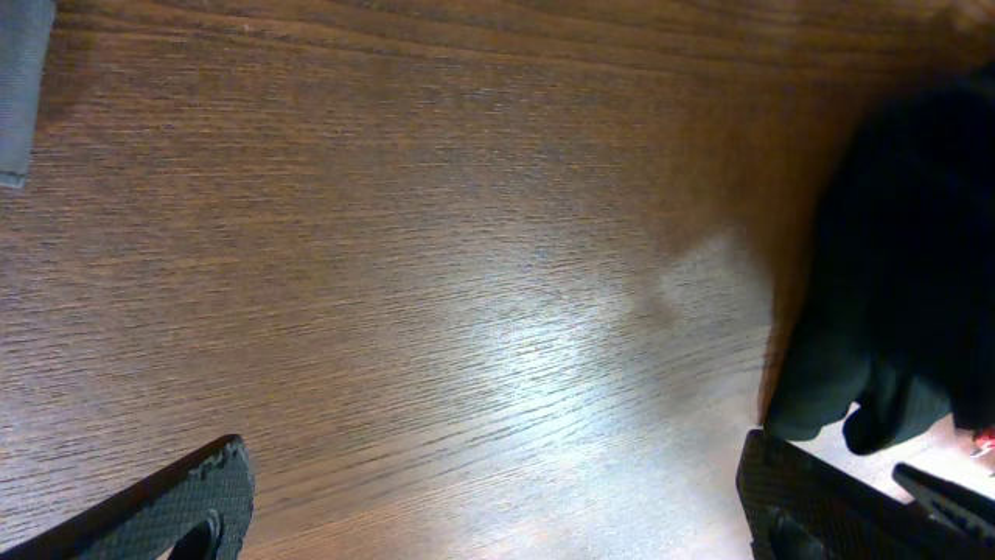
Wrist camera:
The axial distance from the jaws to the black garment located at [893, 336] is 14.4 centimetres.
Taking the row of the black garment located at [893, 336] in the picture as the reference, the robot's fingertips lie below it.
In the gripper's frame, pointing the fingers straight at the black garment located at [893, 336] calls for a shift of 20.0 centimetres to the right and 6.4 centimetres down.
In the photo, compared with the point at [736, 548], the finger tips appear higher.
